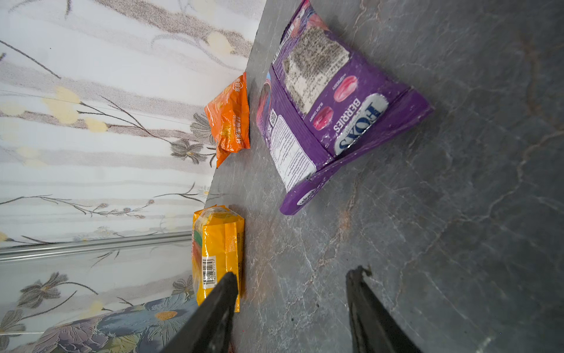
**Suppose the purple packet seen at (333,108) and the orange packet seen at (226,109) traded spots. Would the purple packet seen at (333,108) then be nearer the camera than the orange packet seen at (226,109)?**
no

**To touch the purple packet seen at (333,108) and then the yellow mango packet seen at (218,226), should the gripper travel to the left or right?**
left

**Suppose both were swapped for identical balls at the same spots. Which ball would appear tinier, the orange packet seen at (226,109) or the purple packet seen at (333,108)?**
the orange packet

**In a 180-degree rotated copy of this photo, is the gripper to the left of the orange packet seen at (226,109)?**
yes

**If crop_x is updated from the orange packet seen at (226,109)'s center x to the purple packet seen at (333,108)'s center x, does the crop move toward the left or right?**
right

